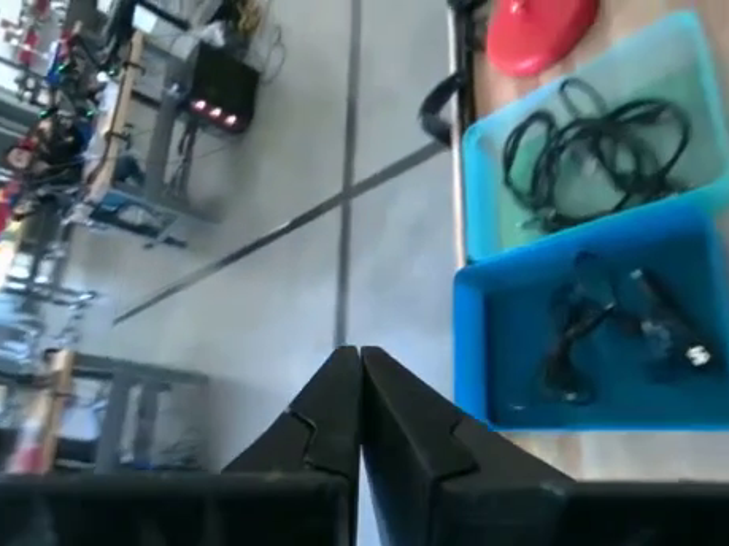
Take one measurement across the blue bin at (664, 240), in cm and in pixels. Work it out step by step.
Physical size ≈ 20.0 cm
Edge pixels: (603, 219), (603, 429)
Size in pixels = 429 − 219 = 210 px
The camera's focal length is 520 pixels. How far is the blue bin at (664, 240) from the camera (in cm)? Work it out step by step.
Depth = focal length × physical size ÷ size in pixels = 520 × 20.0 ÷ 210 = 49.5 cm
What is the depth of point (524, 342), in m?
0.58
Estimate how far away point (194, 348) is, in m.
3.57
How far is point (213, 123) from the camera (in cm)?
377.6
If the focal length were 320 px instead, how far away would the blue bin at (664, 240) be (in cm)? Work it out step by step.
Depth = focal length × physical size ÷ size in pixels = 320 × 20.0 ÷ 210 = 30.5 cm
